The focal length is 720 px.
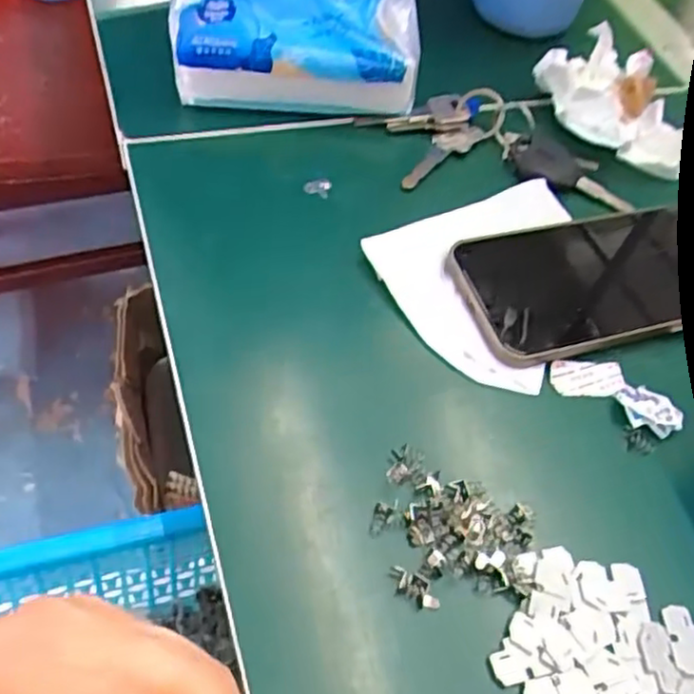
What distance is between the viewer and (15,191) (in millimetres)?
804

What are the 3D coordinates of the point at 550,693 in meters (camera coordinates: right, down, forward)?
(0.075, 0.127, 0.263)

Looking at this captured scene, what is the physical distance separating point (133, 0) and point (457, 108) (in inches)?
9.52

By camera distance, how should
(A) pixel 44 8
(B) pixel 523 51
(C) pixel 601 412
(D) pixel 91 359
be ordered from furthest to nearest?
(D) pixel 91 359 > (A) pixel 44 8 > (B) pixel 523 51 > (C) pixel 601 412

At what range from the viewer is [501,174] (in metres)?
0.446

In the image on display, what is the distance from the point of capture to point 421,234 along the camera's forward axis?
386 millimetres

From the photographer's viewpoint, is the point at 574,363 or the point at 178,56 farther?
the point at 178,56

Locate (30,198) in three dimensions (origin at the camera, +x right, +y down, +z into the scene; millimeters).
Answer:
(-363, -171, 823)

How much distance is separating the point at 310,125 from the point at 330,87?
26 millimetres

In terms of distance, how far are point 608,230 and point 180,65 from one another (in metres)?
0.264

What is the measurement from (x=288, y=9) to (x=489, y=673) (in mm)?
357

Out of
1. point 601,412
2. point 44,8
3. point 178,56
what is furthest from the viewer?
point 44,8

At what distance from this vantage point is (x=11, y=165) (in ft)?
2.532

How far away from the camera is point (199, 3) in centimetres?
38.7

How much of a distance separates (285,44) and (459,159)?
12.3 centimetres

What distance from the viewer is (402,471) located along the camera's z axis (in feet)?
1.010

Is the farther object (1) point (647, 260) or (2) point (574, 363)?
(1) point (647, 260)

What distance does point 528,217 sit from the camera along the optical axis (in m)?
0.398

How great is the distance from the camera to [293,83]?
0.418m

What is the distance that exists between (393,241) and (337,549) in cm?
16.7

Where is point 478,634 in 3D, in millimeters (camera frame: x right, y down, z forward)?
(51, 111, 275)

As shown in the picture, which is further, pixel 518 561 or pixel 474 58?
pixel 474 58

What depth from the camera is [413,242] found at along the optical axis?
0.381 meters
